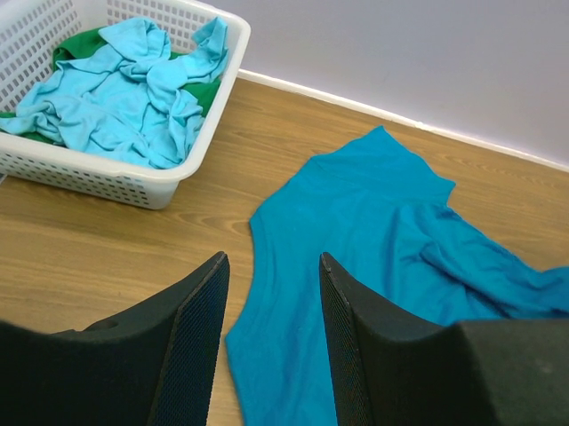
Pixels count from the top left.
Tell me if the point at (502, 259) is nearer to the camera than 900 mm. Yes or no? yes
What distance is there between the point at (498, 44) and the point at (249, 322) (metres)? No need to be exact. 0.58 m
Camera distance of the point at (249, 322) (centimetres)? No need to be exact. 36 cm
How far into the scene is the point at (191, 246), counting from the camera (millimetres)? 391 mm
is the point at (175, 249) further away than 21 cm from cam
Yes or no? yes
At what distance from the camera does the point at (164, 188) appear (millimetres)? 351 mm
